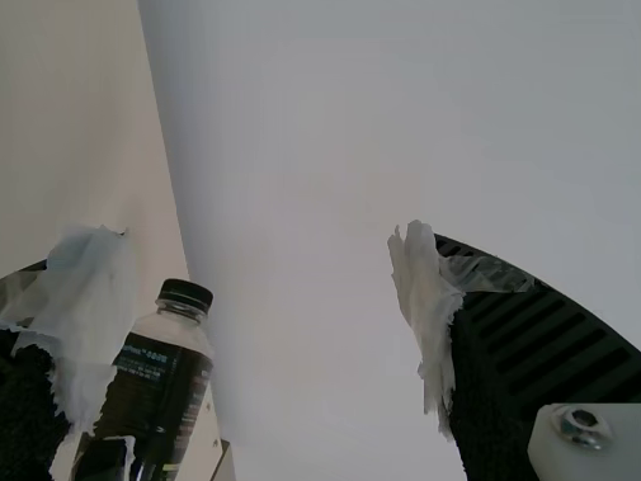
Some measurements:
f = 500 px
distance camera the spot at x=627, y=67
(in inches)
15
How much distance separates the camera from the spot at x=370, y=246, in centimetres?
57
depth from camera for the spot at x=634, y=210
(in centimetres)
46
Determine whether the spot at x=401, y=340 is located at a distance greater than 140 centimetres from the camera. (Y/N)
N
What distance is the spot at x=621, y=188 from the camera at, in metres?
0.45
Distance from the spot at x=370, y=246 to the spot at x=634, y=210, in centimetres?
26
